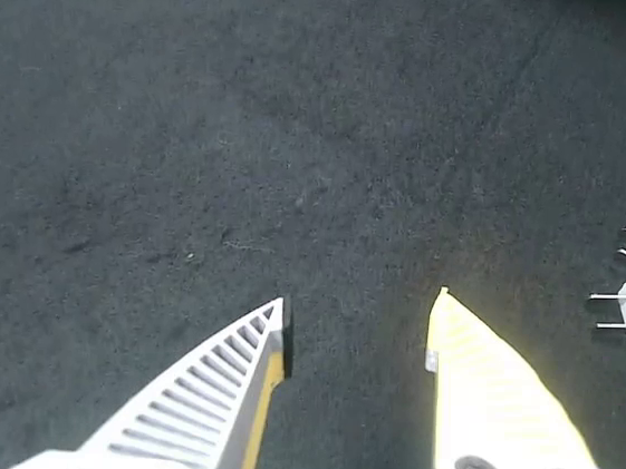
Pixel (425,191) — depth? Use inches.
About 9.0 inches.
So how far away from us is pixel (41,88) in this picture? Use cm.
About 23.7 centimeters.
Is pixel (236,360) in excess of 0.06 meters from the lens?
Yes.
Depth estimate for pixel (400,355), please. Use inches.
About 7.8 inches.
